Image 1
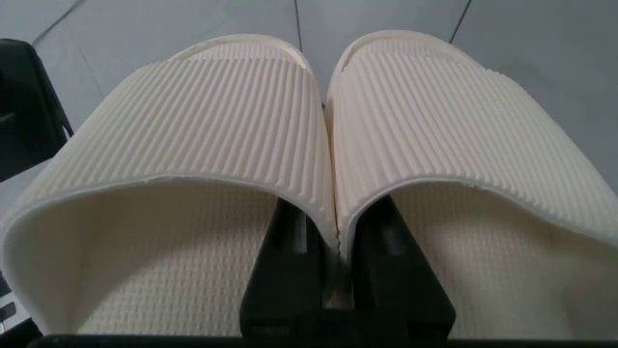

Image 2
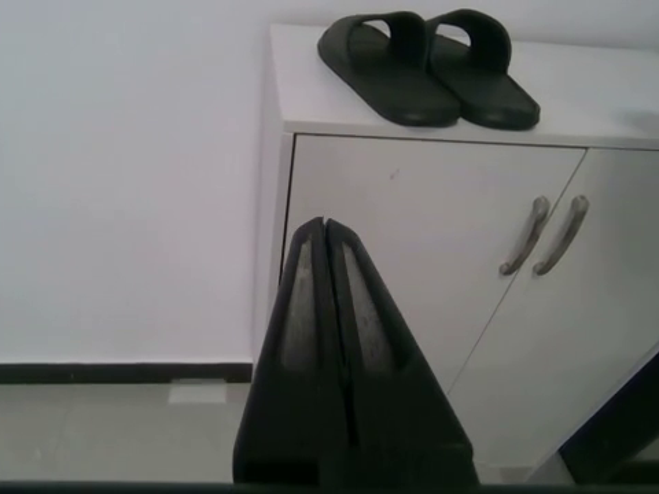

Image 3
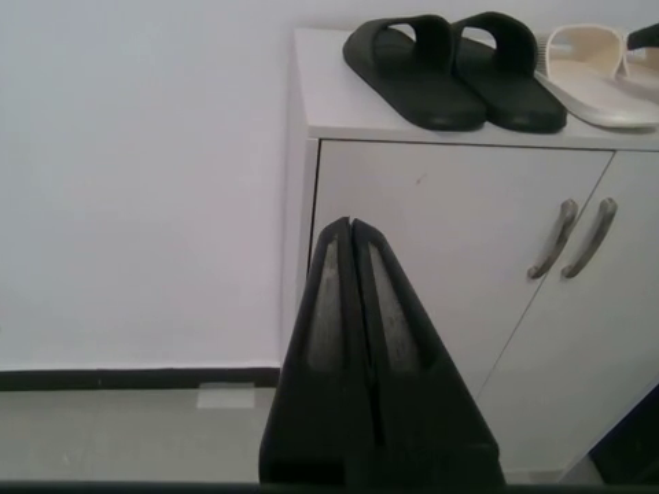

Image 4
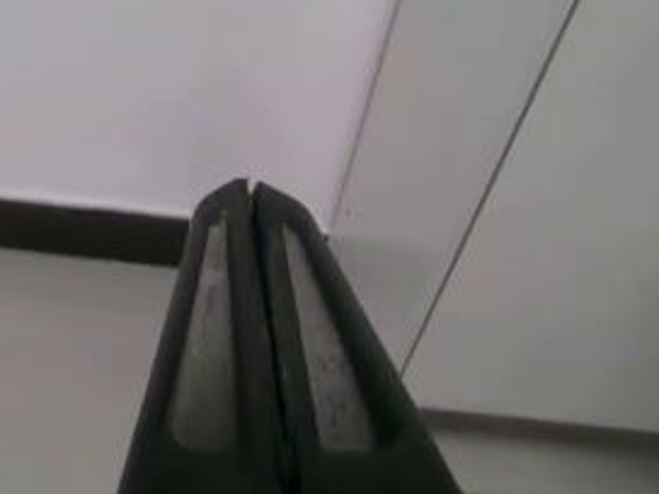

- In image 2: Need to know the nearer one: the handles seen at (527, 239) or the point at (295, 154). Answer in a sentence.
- The handles seen at (527, 239) and the point at (295, 154) differ in depth, and the closer of them is the point at (295, 154).
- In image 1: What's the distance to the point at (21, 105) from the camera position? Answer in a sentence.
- Seen from the camera, the point at (21, 105) lies at a depth of 357 mm.
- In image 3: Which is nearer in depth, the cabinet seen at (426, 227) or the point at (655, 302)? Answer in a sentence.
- Of the cabinet seen at (426, 227) and the point at (655, 302), the lower depth value goes to the cabinet seen at (426, 227).
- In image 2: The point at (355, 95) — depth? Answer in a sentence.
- The point at (355, 95) is at a depth of 331 mm.
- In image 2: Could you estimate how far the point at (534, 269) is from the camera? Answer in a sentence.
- The camera's distance to the point at (534, 269) comes out to 430 mm.
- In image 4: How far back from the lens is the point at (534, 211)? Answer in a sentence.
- The depth of the point at (534, 211) is 463 mm.
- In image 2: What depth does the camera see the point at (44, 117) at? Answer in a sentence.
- The camera's distance to the point at (44, 117) comes out to 486 mm.
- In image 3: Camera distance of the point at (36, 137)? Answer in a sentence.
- The point at (36, 137) is at a depth of 509 mm.
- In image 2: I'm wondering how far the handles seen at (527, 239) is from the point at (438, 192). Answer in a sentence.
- The point at (438, 192) and the handles seen at (527, 239) sit about 101 mm from each other.
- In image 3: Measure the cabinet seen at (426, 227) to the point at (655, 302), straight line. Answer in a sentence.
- Measured in 3D, the distance from the cabinet seen at (426, 227) to the point at (655, 302) is 297 mm.
